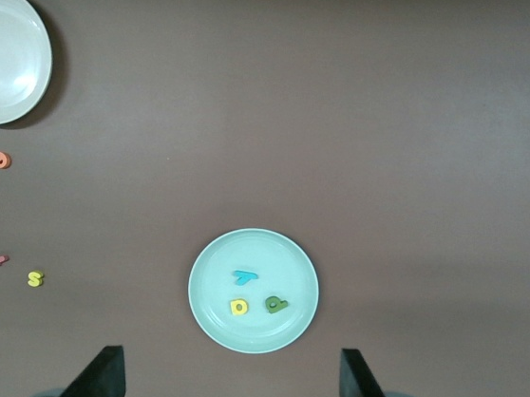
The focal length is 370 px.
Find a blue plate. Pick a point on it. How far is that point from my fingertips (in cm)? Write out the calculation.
Where the fingertips would meet: pixel (235, 356), depth ≈ 16.4 cm
Blue plate: pixel (248, 266), depth ≈ 57.5 cm
Forward = object depth - fingertip depth = 57.5 - 16.4 = 41.1 cm
Right of the fingertips ≈ -0.7 cm
Down from the fingertips ≈ 0.8 cm
Distance = √(forward² + right² + down²) = √(41.1² + (-0.7)² + 0.8²) = 41.1 cm
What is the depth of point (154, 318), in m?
0.601
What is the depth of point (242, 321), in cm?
58.9
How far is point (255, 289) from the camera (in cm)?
58.0
